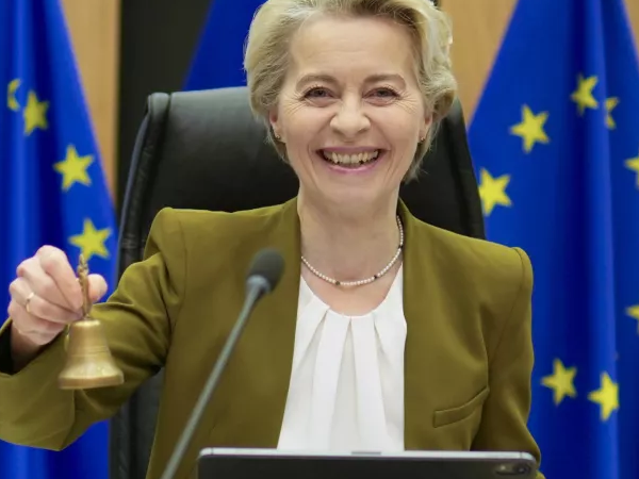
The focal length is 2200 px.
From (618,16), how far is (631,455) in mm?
885

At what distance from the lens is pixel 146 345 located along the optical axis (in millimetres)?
2673

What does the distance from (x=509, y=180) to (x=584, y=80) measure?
0.25 m

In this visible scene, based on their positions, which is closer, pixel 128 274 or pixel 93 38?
pixel 128 274

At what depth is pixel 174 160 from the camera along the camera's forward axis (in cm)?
295

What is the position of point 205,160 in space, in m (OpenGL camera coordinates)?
(-0.16, 0.11, -2.98)

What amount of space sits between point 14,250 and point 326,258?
1.83m

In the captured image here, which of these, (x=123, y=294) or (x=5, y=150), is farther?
(x=5, y=150)

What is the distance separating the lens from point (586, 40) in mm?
4429

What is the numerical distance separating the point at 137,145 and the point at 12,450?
1.66 m

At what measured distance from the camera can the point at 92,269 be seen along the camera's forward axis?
470 centimetres

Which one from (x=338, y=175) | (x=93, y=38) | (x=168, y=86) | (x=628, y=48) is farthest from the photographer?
(x=93, y=38)

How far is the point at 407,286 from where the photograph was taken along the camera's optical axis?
9.24 ft

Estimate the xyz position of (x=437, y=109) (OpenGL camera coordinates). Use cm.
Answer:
(15, 17, -288)

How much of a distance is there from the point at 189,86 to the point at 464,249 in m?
1.78

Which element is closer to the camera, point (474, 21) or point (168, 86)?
point (168, 86)

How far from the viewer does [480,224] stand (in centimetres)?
305

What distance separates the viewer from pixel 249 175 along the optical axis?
3048mm

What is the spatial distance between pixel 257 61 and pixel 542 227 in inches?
69.1

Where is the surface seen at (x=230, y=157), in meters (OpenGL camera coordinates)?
(-0.12, 0.11, -3.00)

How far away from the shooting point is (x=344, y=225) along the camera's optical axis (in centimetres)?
281

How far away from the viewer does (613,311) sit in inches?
169

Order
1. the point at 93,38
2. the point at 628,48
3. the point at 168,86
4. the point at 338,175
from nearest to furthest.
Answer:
the point at 338,175 → the point at 628,48 → the point at 168,86 → the point at 93,38
